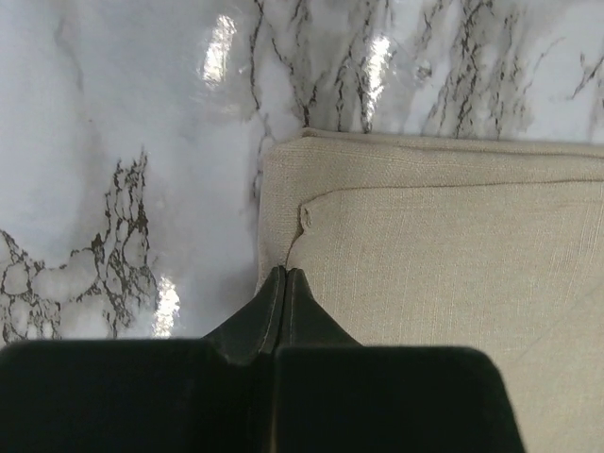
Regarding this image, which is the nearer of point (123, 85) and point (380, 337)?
point (123, 85)

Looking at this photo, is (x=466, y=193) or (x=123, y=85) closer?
(x=123, y=85)

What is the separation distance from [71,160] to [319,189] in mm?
93

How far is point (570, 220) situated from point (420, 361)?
0.194 metres

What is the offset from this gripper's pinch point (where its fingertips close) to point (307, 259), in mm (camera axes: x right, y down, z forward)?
(8, -7, 11)

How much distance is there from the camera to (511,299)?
7.47 inches

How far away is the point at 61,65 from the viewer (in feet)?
0.409

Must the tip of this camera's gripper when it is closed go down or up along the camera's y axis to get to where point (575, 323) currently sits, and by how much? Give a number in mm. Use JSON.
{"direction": "down", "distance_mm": 33}

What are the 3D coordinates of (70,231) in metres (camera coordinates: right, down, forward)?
(-0.088, 0.000, 0.137)

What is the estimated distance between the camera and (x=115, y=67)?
12.8 centimetres

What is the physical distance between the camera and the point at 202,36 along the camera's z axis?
132 mm

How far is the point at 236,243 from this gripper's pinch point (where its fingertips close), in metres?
0.026

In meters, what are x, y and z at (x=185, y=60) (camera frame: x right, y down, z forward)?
(-0.043, -0.062, 0.133)

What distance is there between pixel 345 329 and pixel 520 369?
11.1cm

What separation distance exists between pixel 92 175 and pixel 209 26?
0.225 ft

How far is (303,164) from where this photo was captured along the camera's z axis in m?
0.149

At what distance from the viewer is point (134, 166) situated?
0.137 meters

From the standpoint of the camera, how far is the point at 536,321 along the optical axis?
0.198 m

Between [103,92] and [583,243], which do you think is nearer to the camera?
[103,92]

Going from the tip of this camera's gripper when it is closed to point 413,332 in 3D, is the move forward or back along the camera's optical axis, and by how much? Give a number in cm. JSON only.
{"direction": "forward", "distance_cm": 3.4}

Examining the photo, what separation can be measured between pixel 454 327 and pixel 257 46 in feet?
0.523

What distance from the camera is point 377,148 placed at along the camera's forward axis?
0.154 meters

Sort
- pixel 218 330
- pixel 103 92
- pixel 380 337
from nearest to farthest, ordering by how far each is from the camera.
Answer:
1. pixel 218 330
2. pixel 103 92
3. pixel 380 337

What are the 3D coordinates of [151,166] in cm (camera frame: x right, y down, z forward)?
(-5.8, -2.4, 13.9)

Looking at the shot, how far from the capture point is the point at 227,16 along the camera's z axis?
0.132m

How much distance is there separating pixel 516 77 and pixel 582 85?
1.46 inches

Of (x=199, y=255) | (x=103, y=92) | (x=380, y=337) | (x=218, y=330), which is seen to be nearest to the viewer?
(x=218, y=330)
